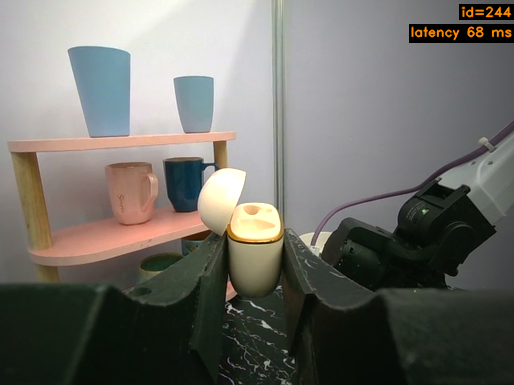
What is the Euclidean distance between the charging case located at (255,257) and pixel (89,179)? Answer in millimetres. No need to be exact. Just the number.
660
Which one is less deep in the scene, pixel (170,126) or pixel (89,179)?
pixel (89,179)
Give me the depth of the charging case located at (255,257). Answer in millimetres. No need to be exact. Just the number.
117
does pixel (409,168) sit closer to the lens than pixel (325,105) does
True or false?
true
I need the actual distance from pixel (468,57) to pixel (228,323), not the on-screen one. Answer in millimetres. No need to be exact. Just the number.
760
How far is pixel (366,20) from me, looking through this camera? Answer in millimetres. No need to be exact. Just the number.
813
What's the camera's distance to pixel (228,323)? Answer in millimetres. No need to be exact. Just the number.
602
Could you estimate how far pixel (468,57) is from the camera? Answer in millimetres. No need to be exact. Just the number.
679
